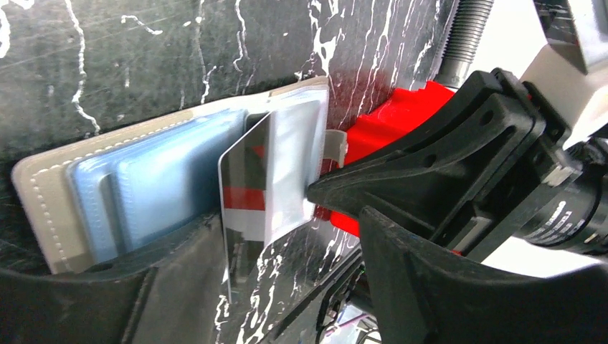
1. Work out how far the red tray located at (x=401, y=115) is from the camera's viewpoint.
11.4 in.
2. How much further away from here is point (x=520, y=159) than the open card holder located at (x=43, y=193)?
2.4 in.
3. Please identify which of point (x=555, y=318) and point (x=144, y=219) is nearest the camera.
Point (x=555, y=318).
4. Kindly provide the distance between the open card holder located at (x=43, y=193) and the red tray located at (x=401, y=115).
10.7 in.
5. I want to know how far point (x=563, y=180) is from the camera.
4.9 in.
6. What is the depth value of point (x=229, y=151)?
5.1 in.
